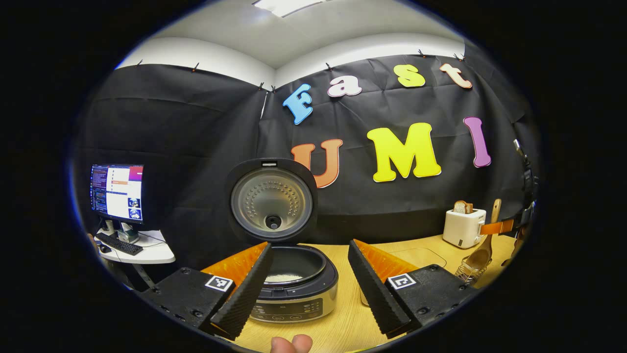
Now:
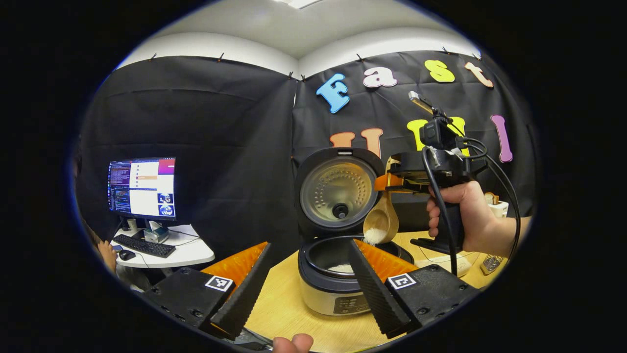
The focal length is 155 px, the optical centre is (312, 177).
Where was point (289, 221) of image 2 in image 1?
hidden
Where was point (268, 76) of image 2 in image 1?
[238, 87]
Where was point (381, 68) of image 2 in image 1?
[348, 77]
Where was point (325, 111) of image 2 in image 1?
[290, 122]
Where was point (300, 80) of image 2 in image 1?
[270, 91]
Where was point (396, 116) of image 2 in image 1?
[357, 125]
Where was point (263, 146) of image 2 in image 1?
[227, 157]
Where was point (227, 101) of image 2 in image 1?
[196, 112]
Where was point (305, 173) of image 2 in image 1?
[233, 183]
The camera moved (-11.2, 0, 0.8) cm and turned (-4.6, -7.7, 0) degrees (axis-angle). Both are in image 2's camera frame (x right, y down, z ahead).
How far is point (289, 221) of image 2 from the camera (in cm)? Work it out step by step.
Same point in image 1: hidden, so can't triangulate
Depth by eye ≈ 99.6 cm
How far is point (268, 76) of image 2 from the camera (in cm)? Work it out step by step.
Same point in image 1: (238, 87)
Lens distortion: too large to triangulate
Depth by eye ≈ 88.5 cm
